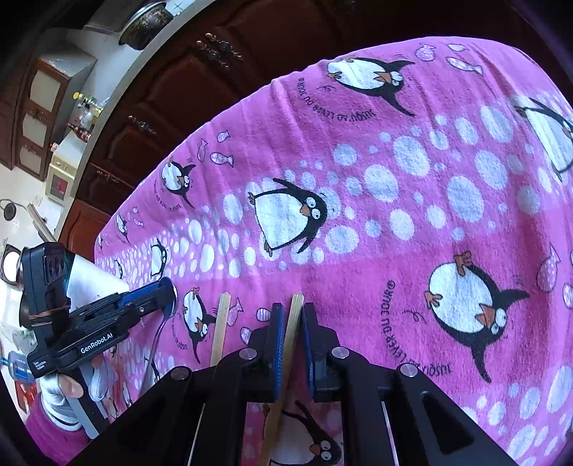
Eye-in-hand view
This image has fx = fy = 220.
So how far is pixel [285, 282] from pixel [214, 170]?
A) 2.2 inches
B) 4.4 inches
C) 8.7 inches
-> B
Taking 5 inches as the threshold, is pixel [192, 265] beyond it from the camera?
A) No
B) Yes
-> B
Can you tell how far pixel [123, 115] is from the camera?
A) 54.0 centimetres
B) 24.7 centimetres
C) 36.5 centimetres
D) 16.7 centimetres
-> A
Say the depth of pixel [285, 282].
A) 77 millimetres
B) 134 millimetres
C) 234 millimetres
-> B
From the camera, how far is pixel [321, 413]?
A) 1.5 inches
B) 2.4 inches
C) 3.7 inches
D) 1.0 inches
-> C
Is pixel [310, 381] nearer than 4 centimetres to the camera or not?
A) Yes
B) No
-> B
